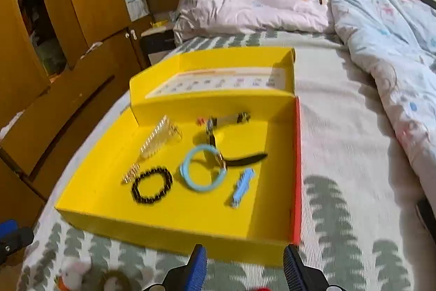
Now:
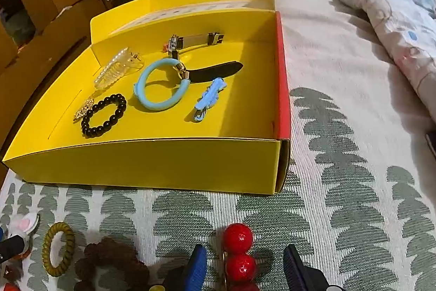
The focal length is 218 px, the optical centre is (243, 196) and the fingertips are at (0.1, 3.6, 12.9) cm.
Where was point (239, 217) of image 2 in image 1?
[263, 281]
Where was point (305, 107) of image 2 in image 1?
[315, 195]
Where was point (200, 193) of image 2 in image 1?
[237, 263]
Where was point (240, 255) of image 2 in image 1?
out of view
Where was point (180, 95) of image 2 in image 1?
[219, 182]
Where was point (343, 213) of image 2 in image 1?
[335, 279]
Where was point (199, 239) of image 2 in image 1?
out of view
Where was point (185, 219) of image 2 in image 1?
[226, 281]
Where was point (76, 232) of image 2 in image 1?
[132, 280]
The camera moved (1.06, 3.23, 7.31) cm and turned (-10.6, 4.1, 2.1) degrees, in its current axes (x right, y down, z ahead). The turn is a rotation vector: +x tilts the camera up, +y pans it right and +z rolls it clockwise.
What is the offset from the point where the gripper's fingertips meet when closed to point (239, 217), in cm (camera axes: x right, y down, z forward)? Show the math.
Same point in image 1: (263, 281)
Lens distortion: too large to triangulate
Depth ≈ 14.9 cm
Right of the camera = (x - centre x) × depth / focal length = (239 - 243) × 14.9 / 218 = -0.3 cm
Down from the camera = (y - centre y) × depth / focal length = (217 - 196) × 14.9 / 218 = 1.4 cm
From the fingertips = (right, down, depth) - fingertips = (-0.3, 1.4, 14.9) - (0.1, 3.6, 12.9) = (-0.4, -2.2, 2.0) cm
Would the fingertips close on that exact spot? no
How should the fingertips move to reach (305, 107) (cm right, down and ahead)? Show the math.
Same point in image 1: (315, 195)
Lens distortion: too large to triangulate
Depth ≈ 19.2 cm
Right of the camera ≈ 6.0 cm
Down from the camera ≈ -8.6 cm
From the fingertips = (right, down, depth) - fingertips = (6.0, -8.6, 19.2) - (0.1, 3.6, 12.9) = (5.9, -12.2, 6.3) cm
Would the fingertips close on that exact spot? no
